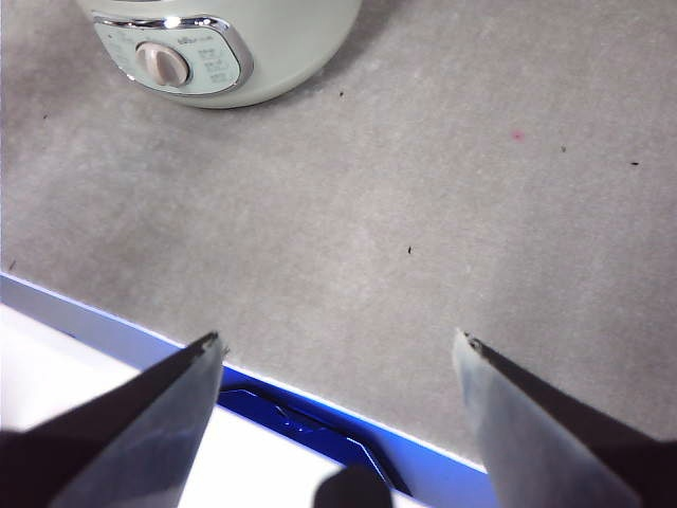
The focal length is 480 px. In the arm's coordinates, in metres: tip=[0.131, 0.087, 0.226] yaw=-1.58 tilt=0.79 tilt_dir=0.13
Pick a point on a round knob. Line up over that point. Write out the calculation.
Round knob: at (165, 66)
Going straight down, the gripper lands at: (387, 413)
Gap right in the picture ≈ -0.150 m
Gap up in the picture ≈ 0.235 m
Picture right, in the arm's axes = (cos(yaw), sin(yaw)) = (cos(-1.58), sin(-1.58)) = (-0.009, -1.000)
Picture up, in the arm's axes = (-sin(yaw), cos(yaw)) = (1.000, -0.009)
Move = gap right × picture right + gap up × picture up = -0.150 × (-0.009, -1.000) + 0.235 × (1.000, -0.009) = (0.236, 0.148) m
Target = tip + move = (0.131, 0.087) + (0.236, 0.148) = (0.367, 0.235) m
Distance to move = √(0.236² + 0.148²) = 0.279 m
Lined up already (within 0.02 m)? 0.279 ≥ 0.02, so no
